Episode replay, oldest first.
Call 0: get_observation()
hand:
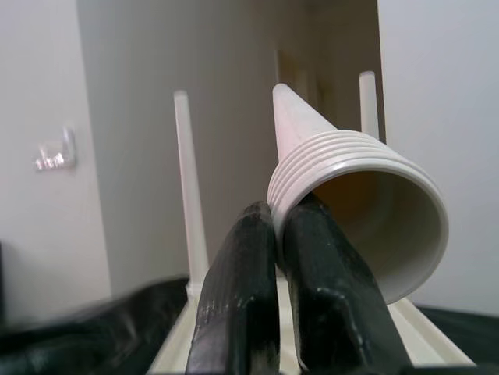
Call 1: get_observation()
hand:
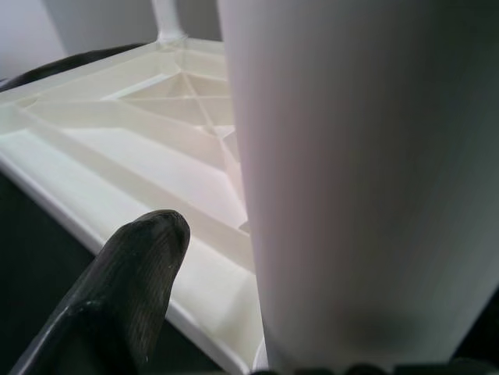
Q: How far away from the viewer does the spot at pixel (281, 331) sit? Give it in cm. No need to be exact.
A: ~8 centimeters
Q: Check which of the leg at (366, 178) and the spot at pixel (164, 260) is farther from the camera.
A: The spot at pixel (164, 260)
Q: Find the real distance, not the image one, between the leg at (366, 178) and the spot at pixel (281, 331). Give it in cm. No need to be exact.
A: ~5 centimeters
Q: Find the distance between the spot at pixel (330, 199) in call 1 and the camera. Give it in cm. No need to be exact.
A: ~5 centimeters
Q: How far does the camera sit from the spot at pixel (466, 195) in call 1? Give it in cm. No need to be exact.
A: ~5 centimeters
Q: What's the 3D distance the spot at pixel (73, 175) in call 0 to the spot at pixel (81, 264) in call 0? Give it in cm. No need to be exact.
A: ~24 centimeters
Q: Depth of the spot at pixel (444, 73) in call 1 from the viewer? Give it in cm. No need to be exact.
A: ~4 centimeters
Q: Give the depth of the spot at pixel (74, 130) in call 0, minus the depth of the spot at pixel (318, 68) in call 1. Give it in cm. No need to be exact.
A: 78 centimeters
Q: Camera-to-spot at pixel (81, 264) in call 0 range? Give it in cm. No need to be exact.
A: ~85 centimeters
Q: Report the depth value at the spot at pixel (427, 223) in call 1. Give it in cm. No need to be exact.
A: ~5 centimeters
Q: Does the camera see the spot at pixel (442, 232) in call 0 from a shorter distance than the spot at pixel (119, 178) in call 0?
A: Yes
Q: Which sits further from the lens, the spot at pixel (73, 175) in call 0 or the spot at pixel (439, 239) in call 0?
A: The spot at pixel (73, 175) in call 0
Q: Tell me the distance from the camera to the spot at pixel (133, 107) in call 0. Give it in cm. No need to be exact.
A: ~90 centimeters
